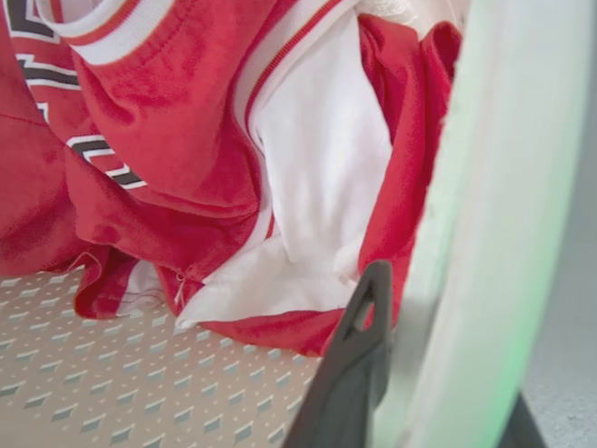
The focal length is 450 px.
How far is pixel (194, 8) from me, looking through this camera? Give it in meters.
I'd say 0.175 meters.
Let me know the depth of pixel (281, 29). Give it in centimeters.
Close to 18.9 centimeters.
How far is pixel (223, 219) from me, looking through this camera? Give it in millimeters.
It's roughly 216 millimeters from the lens.
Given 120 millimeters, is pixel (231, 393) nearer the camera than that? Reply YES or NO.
NO
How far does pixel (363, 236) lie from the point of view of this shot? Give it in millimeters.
198 millimeters or so.
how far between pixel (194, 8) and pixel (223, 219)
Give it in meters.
My estimate is 0.086 meters.
